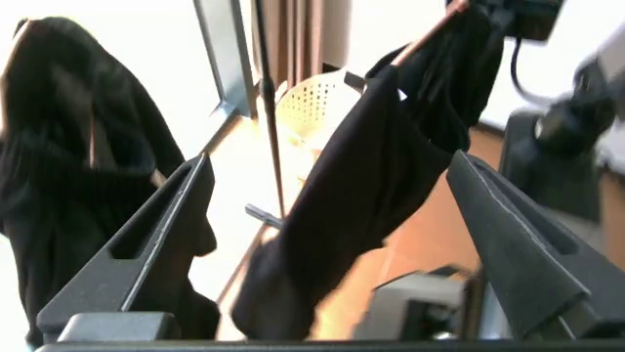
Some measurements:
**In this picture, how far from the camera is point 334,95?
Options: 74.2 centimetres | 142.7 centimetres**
142.7 centimetres

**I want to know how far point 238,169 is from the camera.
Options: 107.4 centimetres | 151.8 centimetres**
151.8 centimetres

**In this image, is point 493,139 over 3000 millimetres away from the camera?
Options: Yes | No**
No

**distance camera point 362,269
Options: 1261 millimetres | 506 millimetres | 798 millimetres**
1261 millimetres

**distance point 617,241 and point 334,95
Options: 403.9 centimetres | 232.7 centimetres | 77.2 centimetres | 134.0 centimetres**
134.0 centimetres

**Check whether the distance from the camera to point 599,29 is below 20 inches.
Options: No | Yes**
No

